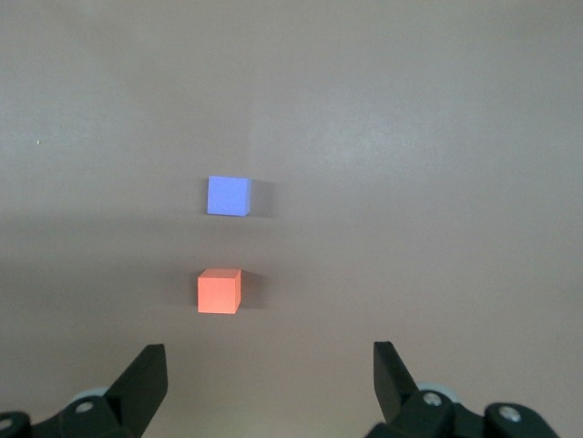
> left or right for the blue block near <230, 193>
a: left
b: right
a
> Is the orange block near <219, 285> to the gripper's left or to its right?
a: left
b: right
a
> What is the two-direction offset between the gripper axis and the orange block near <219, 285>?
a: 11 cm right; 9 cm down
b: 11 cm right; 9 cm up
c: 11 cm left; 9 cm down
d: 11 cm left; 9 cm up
c
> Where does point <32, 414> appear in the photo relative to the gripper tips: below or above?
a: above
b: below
b
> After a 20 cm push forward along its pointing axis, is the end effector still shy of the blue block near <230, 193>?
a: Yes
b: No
a
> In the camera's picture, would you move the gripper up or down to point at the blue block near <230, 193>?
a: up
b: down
a
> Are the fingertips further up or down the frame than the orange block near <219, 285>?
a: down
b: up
a
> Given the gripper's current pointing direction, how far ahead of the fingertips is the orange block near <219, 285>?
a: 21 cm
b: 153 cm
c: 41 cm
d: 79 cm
c
